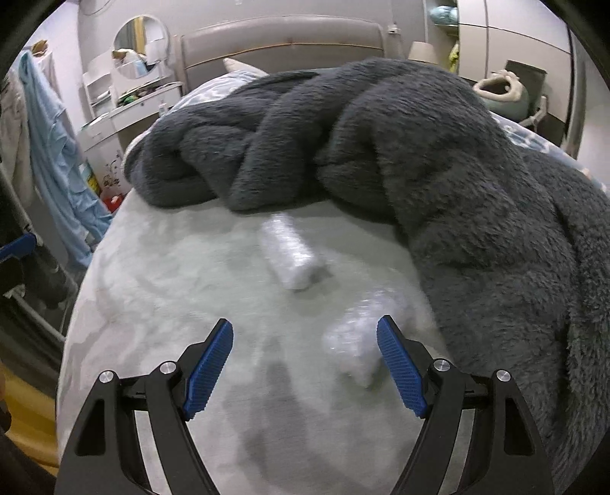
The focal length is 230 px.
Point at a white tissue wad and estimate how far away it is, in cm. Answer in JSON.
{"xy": [295, 263], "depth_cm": 16.6}
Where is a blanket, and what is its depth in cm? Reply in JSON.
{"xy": [505, 231], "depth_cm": 10.4}
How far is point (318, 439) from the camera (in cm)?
10.5
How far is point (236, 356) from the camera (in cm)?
14.7
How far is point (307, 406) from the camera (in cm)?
12.1
